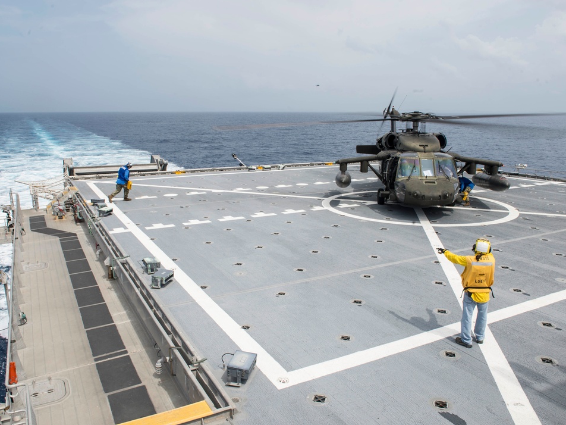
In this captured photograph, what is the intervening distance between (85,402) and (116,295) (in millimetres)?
3698

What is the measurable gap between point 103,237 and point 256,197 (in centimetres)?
841

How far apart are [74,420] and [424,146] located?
1407cm

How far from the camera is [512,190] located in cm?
2124

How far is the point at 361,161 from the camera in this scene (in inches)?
679

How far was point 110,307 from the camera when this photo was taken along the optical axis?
343 inches

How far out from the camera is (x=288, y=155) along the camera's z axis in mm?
58594

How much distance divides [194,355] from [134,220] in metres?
9.67

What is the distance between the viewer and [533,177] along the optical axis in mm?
25210

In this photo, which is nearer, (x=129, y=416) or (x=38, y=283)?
(x=129, y=416)

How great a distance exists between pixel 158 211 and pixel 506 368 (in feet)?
41.9

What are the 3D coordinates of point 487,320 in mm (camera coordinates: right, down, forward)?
(3719, 1964, 7389)

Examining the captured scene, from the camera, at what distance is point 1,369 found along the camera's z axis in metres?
11.5

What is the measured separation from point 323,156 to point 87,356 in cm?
5043

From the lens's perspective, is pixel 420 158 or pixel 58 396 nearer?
pixel 58 396

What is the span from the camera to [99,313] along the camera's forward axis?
332 inches

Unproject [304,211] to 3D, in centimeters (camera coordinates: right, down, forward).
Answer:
(85, -6, 1586)

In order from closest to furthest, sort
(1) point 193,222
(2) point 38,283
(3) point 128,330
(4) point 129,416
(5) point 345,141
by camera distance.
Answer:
1. (4) point 129,416
2. (3) point 128,330
3. (2) point 38,283
4. (1) point 193,222
5. (5) point 345,141

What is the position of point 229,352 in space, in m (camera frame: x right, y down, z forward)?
(-0.84, 2.18, 6.33)

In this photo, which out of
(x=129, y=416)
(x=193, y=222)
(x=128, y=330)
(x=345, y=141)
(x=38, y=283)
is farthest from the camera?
(x=345, y=141)

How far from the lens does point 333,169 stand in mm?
27286

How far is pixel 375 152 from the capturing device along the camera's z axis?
1988 centimetres

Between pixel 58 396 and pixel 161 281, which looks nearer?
pixel 58 396
